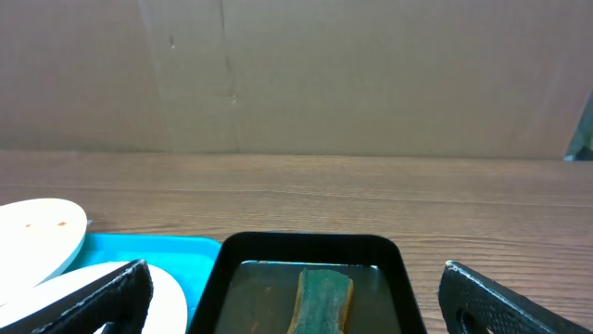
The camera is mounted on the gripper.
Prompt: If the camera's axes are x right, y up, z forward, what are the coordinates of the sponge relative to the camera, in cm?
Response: (3.1, -11.5, 28.5)

